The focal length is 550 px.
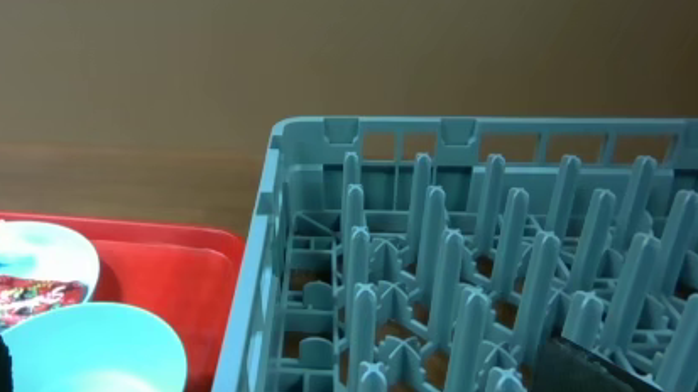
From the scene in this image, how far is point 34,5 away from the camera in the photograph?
0.550 metres

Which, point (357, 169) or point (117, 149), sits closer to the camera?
point (357, 169)

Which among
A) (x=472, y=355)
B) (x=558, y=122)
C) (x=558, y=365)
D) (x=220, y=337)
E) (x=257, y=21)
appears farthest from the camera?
(x=257, y=21)

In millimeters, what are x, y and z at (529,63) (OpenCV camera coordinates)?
(182, -137, 584)

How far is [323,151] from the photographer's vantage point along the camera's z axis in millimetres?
470

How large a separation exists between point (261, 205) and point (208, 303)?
0.356 feet

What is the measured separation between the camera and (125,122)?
613mm

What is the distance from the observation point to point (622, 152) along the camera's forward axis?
47.2 centimetres

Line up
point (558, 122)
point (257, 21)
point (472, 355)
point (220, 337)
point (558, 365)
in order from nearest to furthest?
1. point (558, 365)
2. point (472, 355)
3. point (220, 337)
4. point (558, 122)
5. point (257, 21)

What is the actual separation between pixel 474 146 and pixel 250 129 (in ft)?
0.864

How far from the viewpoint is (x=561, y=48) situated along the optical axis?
1.894ft

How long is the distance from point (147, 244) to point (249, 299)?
0.767ft

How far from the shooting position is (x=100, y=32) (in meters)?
0.564

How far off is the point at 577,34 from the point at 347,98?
0.236 meters

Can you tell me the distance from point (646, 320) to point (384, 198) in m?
0.200

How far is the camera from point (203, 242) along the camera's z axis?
0.459m

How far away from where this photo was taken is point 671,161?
45.8 cm

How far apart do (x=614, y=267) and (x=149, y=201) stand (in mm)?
400

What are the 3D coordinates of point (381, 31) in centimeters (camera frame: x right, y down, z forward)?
(3.2, -17.1, 56.8)

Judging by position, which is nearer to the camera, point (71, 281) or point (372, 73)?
point (71, 281)

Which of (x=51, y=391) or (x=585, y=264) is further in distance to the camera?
(x=585, y=264)

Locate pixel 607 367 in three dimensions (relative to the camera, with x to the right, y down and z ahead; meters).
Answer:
(0.037, 0.024, 0.086)

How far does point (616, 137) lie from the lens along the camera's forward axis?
17.93 inches
